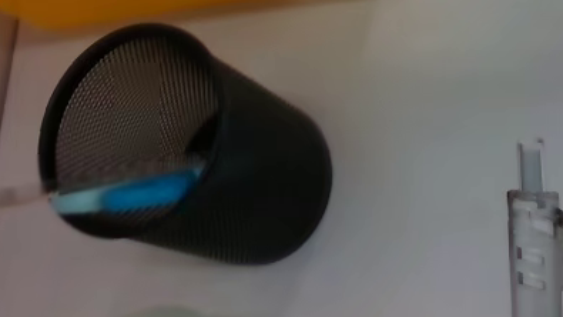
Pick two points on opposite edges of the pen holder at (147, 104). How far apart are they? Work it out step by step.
Actual span ≈ 12.7 cm
Edge pixels: (46, 115), (330, 170)
Span in pixels = √((330 − 46)² + (170 − 115)²) = 289 px
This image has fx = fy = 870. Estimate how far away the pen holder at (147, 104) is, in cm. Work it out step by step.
Distance from the camera = focal length × actual span ÷ span in pixels = 870 × 12.7 ÷ 289 = 38.2 cm
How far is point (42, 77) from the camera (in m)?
0.49
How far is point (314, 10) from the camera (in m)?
0.44
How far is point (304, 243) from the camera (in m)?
0.40
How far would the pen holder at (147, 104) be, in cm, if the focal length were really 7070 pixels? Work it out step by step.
Distance from the camera = focal length × actual span ÷ span in pixels = 7070 × 12.7 ÷ 289 = 310.7 cm
